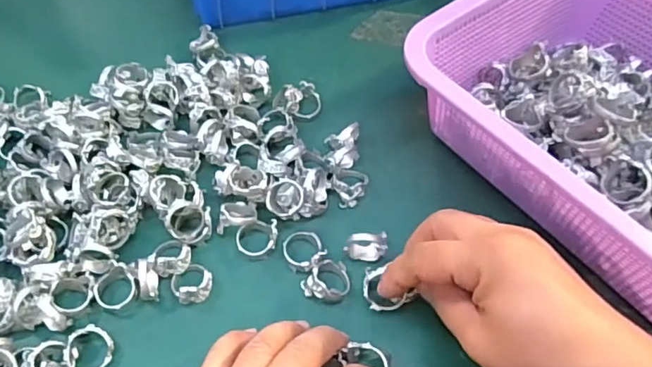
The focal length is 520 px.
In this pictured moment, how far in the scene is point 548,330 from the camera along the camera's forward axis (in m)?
0.237

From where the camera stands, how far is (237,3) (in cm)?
43.2

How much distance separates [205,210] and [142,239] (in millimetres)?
51

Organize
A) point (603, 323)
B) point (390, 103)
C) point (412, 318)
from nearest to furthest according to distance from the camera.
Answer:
point (603, 323), point (412, 318), point (390, 103)

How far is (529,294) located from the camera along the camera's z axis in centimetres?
24.1

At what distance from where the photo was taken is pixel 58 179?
0.342 metres

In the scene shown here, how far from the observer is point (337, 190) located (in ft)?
1.157

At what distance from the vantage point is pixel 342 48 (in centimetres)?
44.2

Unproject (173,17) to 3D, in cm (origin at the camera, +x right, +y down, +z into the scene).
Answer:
(-14.3, -15.5, 46.7)

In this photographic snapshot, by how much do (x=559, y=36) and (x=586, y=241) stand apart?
0.192 metres

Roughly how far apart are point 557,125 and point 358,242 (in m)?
0.142

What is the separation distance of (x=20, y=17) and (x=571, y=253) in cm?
49.6

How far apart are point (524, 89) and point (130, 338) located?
0.306 metres

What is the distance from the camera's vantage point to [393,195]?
36.5cm

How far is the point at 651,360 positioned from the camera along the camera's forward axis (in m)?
0.237

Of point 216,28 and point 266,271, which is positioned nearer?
point 266,271

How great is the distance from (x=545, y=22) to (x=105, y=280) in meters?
0.372

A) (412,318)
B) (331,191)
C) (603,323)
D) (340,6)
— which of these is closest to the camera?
(603,323)

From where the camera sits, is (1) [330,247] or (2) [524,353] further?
(1) [330,247]

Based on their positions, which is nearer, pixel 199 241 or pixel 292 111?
pixel 199 241

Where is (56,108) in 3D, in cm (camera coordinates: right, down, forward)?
(-19.6, -5.5, 35.4)

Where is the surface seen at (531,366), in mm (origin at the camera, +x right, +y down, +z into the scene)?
(89, 80, 241)

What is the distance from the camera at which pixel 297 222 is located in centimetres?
34.4
